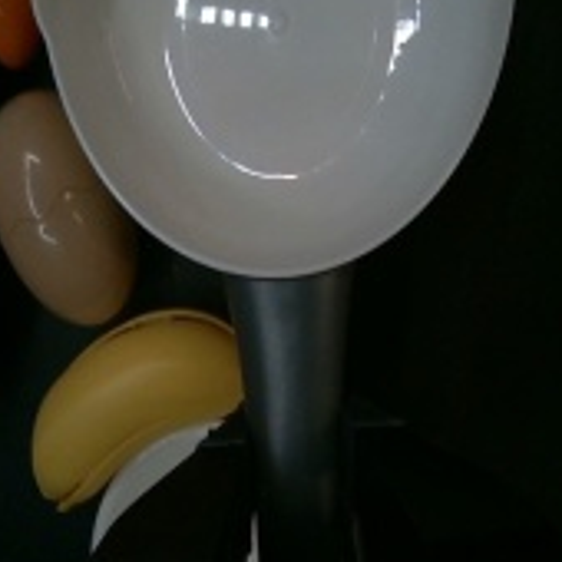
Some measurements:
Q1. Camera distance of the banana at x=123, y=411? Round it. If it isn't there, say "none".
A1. 0.17 m

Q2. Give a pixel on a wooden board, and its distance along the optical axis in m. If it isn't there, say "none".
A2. none

